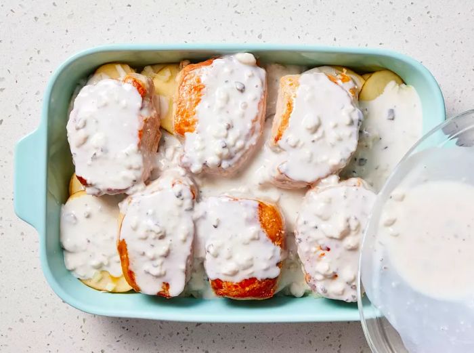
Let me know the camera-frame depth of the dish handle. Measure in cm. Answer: 76.6
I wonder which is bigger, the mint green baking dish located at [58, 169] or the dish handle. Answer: mint green baking dish
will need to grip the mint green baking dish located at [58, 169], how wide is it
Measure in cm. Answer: 24.0
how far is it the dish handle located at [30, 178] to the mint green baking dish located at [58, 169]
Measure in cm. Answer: 3.5
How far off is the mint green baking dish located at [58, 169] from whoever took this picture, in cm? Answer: 79.5
